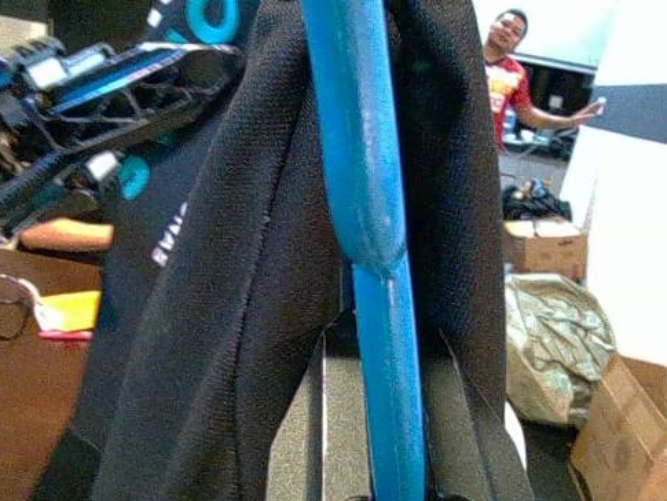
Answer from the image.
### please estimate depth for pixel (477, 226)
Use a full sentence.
The camera is separated from pixel (477, 226) by 9.6cm.

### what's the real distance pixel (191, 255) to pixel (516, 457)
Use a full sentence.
A string stretched from pixel (191, 255) to pixel (516, 457) would measure 6.7cm.

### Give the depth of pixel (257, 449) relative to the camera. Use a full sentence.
Seen from the camera, pixel (257, 449) lies at a depth of 10.0cm.

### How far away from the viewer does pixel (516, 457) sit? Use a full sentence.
Looking through the camera, pixel (516, 457) is about 6.9cm away.

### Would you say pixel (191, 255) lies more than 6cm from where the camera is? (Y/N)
Y.

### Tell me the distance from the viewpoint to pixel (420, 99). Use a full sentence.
Pixel (420, 99) appears at a camera distance of 9.7cm.

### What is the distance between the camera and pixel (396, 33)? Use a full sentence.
Along the camera's viewing axis, pixel (396, 33) is 9.5cm out.

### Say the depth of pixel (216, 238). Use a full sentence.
Seen from the camera, pixel (216, 238) lies at a depth of 10.4cm.

